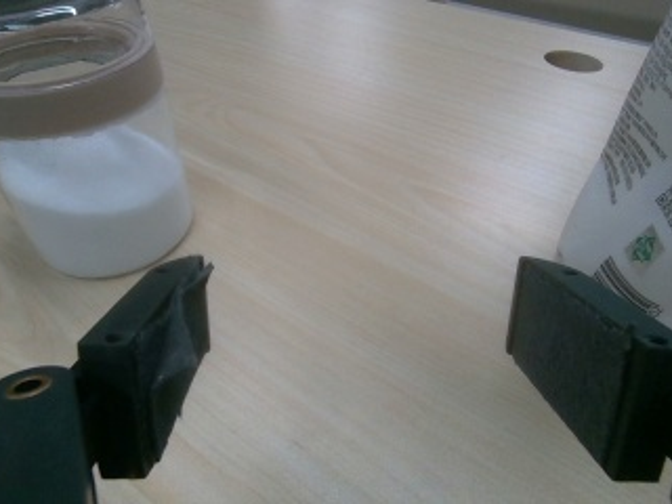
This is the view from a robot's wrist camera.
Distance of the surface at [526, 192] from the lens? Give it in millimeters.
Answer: approx. 270 mm
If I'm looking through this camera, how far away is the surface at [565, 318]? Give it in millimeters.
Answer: approx. 84 mm
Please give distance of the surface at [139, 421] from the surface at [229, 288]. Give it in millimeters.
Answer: approx. 147 mm
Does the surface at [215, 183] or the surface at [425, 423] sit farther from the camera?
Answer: the surface at [215, 183]
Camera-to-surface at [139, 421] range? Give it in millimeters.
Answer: approx. 66 mm
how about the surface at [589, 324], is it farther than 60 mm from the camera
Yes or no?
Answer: yes
